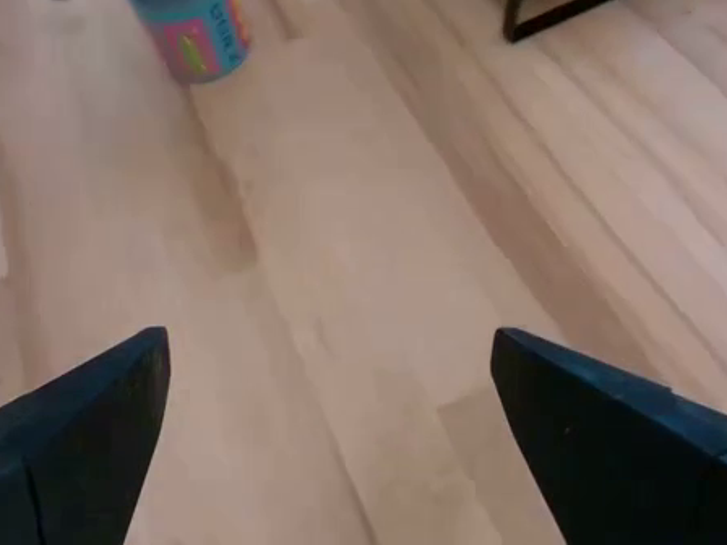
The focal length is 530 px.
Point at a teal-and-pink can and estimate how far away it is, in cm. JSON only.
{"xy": [189, 18], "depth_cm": 29.9}
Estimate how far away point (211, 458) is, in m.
0.24
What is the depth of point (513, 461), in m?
0.22
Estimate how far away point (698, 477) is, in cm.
6.1
